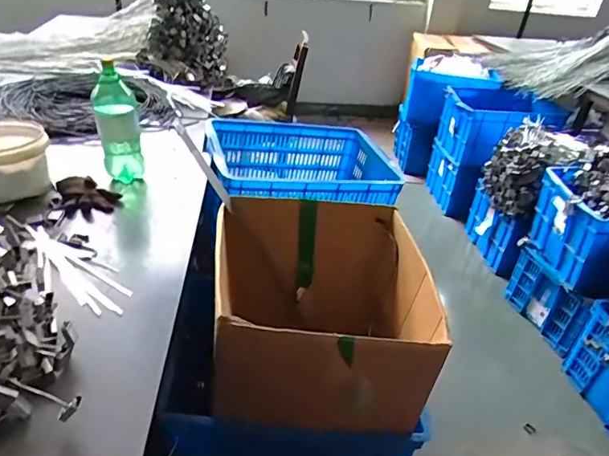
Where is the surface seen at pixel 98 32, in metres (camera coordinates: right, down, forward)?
(-1.089, -1.033, 2.432)

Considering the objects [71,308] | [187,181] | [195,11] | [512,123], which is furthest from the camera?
[512,123]

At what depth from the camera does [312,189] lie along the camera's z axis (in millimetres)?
1411

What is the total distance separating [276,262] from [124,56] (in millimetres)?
1394

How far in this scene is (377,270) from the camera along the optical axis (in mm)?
1295

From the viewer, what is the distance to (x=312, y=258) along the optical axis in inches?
53.41

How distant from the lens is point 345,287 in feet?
4.42

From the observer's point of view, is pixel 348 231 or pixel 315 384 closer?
pixel 315 384

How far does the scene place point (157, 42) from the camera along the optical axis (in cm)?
210.2

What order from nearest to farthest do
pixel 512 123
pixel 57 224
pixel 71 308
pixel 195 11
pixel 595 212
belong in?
pixel 71 308 < pixel 57 224 < pixel 595 212 < pixel 195 11 < pixel 512 123

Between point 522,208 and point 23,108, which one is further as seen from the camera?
point 522,208

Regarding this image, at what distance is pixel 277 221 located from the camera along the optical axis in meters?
1.29

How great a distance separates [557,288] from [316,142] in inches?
47.38

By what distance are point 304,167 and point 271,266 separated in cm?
70.0

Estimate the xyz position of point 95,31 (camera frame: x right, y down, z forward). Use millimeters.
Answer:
(-1116, -1047, 2454)

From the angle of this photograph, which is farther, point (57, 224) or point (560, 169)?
point (560, 169)

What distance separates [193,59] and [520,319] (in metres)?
1.97

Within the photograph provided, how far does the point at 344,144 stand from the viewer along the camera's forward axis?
1885 mm

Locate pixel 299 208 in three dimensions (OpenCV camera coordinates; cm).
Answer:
(-1.5, -5.5, 128.0)

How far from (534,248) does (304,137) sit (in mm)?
1166

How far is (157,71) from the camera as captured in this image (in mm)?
2097

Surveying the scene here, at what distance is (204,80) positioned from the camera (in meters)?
2.10

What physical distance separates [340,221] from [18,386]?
0.84 metres
